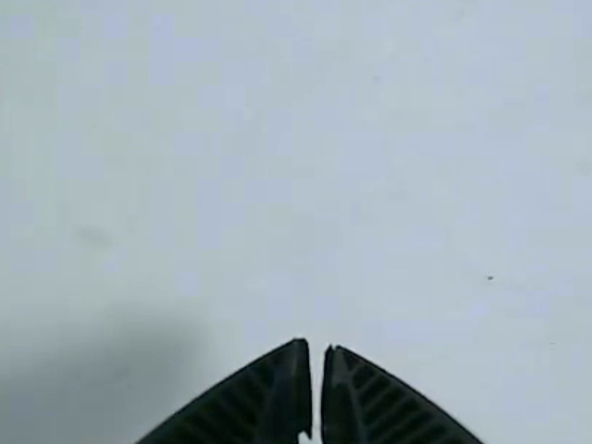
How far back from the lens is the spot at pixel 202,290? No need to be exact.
158 mm
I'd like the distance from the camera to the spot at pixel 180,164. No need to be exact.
158 mm
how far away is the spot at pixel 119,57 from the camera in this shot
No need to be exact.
157 mm
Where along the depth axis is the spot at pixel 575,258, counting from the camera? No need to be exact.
176 mm
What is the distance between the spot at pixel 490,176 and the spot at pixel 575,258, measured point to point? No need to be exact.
34 mm
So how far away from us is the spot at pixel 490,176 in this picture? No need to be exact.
173 mm
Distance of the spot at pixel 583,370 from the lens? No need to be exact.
176 mm
